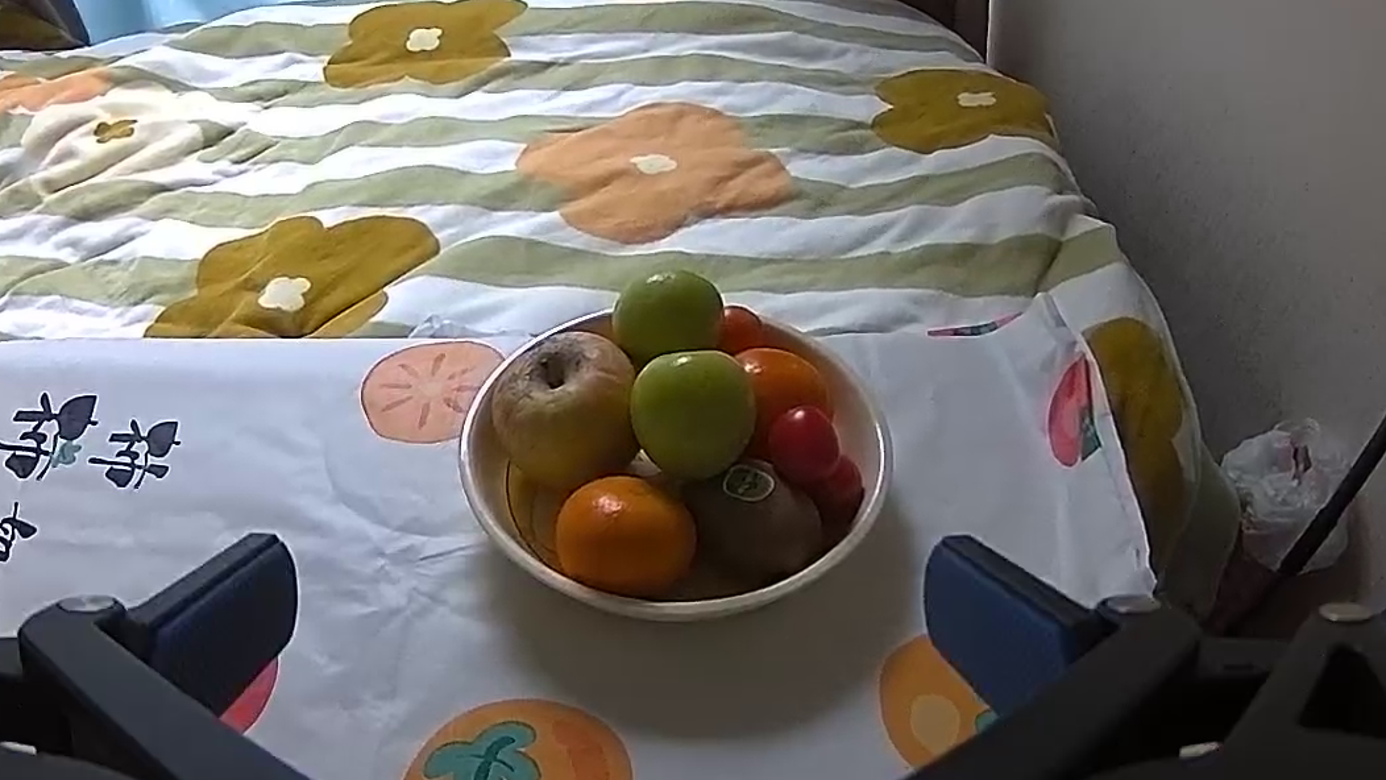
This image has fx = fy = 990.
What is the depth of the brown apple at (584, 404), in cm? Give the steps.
True size ≈ 6.8 cm
Endpoints: (494, 440), (633, 385)
Size in the image = sqrt((633 - 494)^2 + (440 - 385)^2) = 149 px
Distance = focal length * true size / size in the image = 990 * 6.8 / 149 = 45.2 cm
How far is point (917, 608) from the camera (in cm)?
41.4
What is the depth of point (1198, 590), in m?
0.78
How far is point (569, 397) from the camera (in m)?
0.44
